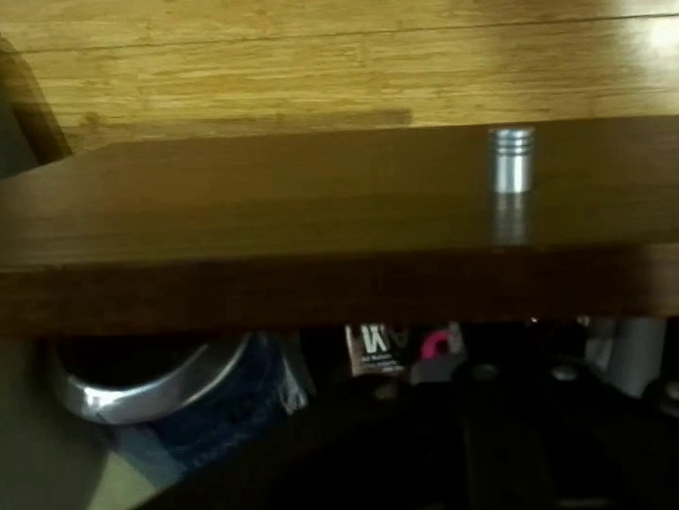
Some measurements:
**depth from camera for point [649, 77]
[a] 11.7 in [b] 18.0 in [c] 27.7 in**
[c] 27.7 in

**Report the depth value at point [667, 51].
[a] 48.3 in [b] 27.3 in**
[b] 27.3 in

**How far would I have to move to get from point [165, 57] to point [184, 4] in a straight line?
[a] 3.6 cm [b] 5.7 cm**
[b] 5.7 cm

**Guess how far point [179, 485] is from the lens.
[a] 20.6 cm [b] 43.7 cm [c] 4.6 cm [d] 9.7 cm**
[d] 9.7 cm

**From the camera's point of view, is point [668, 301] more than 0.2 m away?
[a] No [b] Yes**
[a] No

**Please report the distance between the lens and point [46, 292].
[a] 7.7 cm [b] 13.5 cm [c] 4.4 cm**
[b] 13.5 cm

